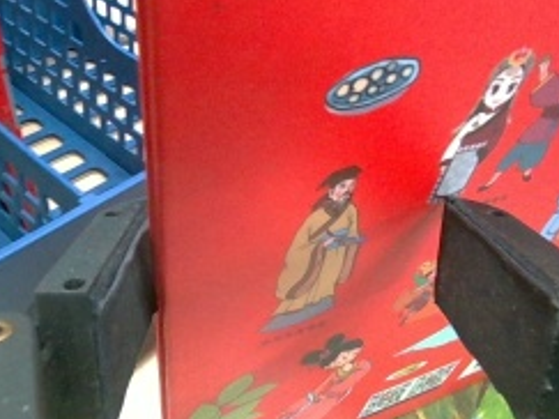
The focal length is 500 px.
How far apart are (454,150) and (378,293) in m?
0.04

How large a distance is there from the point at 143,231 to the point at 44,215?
15.0cm

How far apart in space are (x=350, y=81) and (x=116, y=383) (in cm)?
5.5

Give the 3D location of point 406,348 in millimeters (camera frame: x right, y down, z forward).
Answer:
(41, 45, 164)

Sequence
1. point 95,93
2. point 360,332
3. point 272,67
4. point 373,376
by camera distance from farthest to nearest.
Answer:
point 95,93
point 373,376
point 360,332
point 272,67

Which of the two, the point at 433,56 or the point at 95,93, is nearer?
the point at 433,56

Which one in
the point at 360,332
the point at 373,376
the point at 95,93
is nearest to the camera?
the point at 360,332

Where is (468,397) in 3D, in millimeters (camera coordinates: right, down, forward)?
(86, 86, 234)

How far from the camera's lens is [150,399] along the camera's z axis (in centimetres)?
22.1

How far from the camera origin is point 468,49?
71mm

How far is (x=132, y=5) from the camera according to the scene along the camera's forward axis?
363mm

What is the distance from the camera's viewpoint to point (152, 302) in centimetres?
8.6

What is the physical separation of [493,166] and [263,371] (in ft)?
0.23

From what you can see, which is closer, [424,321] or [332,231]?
[332,231]

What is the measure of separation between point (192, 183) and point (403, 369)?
137 mm

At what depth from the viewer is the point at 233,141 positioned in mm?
65

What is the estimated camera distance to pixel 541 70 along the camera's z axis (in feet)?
0.26

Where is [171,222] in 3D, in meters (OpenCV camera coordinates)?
(-0.016, 0.002, 0.071)

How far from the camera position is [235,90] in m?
0.06

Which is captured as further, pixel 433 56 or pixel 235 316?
pixel 235 316

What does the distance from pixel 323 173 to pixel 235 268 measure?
0.072ft

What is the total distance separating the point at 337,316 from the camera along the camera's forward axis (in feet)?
0.38

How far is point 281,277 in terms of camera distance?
9.1cm
